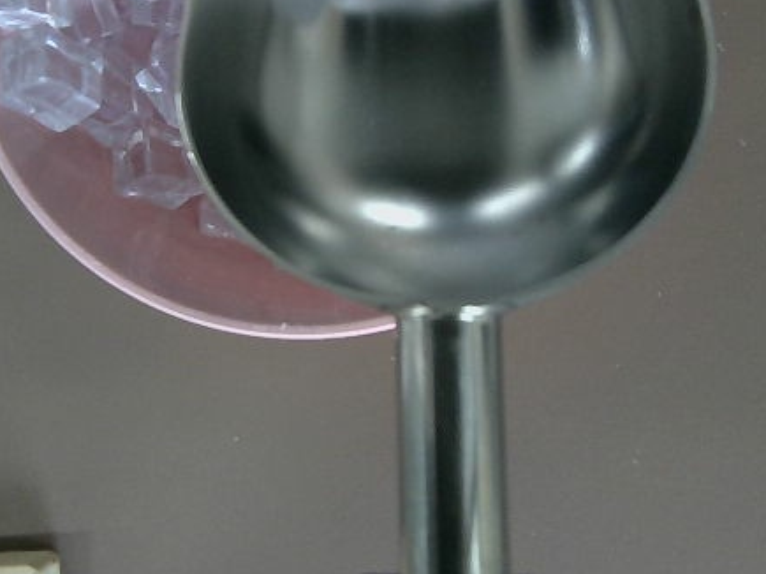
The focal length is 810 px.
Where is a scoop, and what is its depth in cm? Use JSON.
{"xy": [434, 154], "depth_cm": 14.8}
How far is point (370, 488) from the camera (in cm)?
29.8
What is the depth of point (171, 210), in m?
0.257
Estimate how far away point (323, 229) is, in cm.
14.4
